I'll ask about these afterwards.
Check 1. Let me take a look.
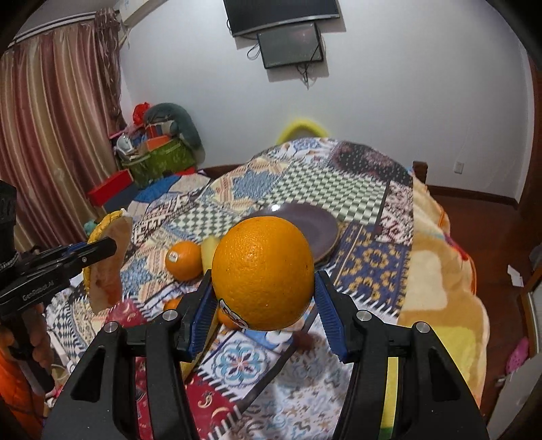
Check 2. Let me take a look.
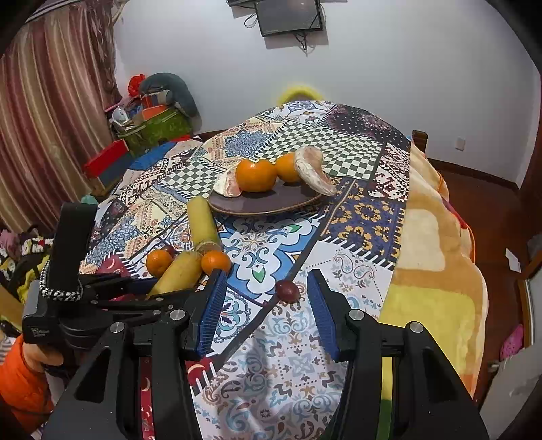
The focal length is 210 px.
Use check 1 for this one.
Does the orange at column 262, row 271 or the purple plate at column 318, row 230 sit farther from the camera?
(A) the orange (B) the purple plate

(B)

